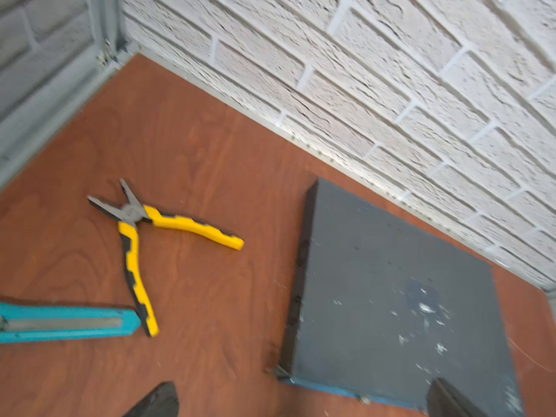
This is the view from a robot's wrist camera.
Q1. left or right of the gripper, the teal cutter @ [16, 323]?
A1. left

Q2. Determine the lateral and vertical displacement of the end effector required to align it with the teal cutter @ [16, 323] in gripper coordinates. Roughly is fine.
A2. 10in to the left / 3in down

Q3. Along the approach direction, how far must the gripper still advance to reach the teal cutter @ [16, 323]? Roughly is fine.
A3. 4in

